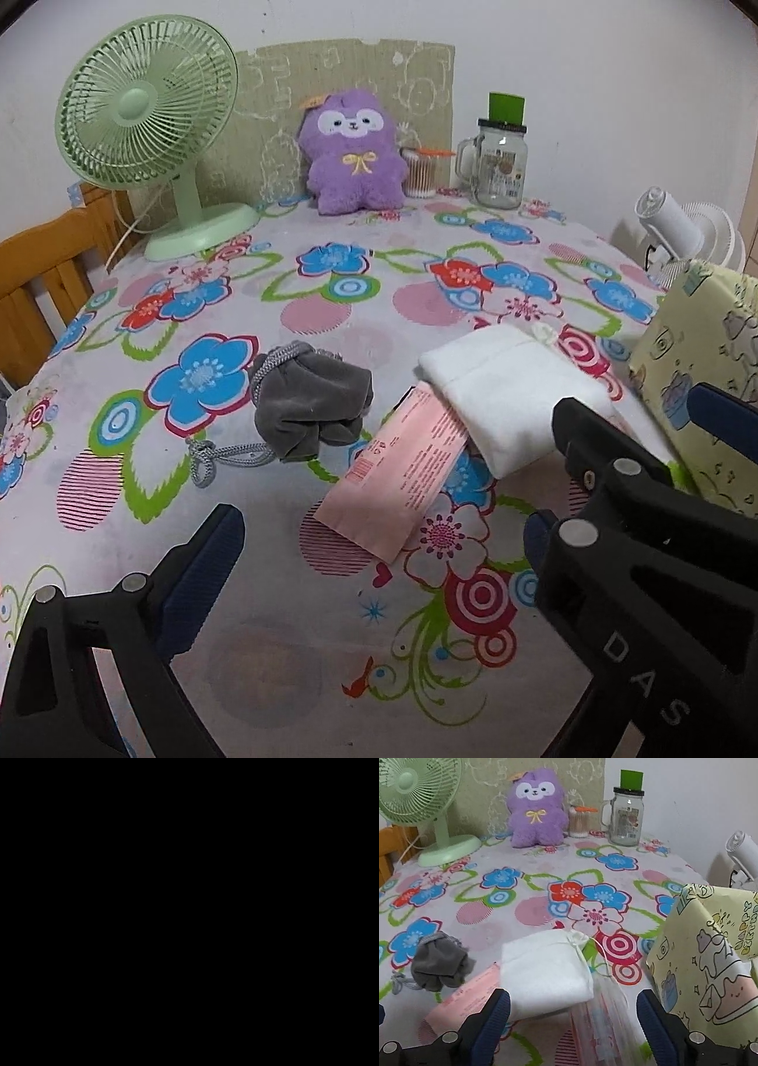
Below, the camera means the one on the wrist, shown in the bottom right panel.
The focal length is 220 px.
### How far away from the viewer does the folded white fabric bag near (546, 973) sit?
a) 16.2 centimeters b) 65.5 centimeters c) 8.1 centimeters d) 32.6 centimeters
a

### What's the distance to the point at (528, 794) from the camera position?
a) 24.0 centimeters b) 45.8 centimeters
b

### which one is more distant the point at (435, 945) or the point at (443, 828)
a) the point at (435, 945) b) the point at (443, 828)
b

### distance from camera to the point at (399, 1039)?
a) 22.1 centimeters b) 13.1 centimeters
b

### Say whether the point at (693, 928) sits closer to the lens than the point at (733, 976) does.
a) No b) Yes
a

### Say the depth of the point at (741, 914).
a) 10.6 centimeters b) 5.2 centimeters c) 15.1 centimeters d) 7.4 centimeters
c

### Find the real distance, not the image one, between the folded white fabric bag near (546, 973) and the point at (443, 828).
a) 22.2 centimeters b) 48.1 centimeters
b

